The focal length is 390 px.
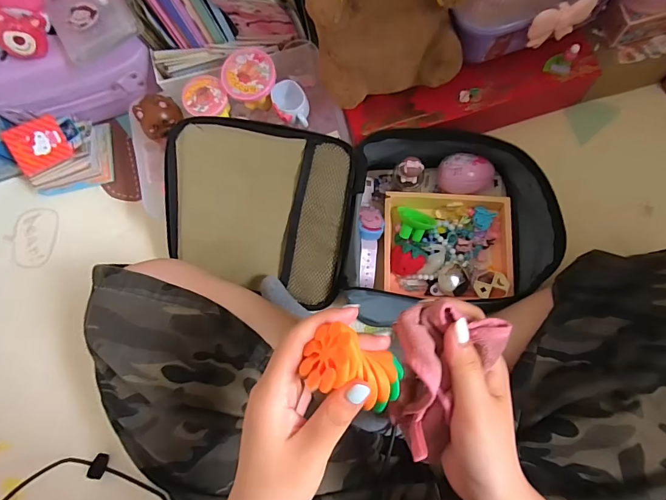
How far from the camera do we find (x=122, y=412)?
0.365 metres

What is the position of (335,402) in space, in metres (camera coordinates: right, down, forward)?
(0.002, 0.084, 0.210)

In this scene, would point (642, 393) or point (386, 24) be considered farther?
point (386, 24)

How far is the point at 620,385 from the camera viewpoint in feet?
1.055

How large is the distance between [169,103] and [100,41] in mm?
113

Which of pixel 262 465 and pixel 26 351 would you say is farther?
pixel 26 351

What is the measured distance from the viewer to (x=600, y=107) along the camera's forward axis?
54.8 cm

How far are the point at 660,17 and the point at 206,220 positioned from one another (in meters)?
0.628

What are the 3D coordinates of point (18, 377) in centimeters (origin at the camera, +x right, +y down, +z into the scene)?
(-45.2, 18.5, 58.1)

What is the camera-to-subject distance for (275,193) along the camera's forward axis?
49.5 cm

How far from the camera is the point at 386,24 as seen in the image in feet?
1.361

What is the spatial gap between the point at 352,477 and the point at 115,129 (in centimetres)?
60.5

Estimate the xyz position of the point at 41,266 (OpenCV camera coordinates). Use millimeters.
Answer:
(-430, 26, 602)

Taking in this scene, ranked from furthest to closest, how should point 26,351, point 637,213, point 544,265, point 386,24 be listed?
point 26,351
point 637,213
point 544,265
point 386,24

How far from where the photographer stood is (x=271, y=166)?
48.5cm

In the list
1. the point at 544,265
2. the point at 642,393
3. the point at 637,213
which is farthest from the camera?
the point at 637,213

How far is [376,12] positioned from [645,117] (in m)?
0.428

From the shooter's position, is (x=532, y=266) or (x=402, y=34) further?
(x=532, y=266)

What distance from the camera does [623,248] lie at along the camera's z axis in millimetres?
507

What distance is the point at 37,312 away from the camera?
1.952 ft

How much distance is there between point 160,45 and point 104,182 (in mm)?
215

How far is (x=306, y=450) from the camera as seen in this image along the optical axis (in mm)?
211

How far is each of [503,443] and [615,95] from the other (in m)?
0.560
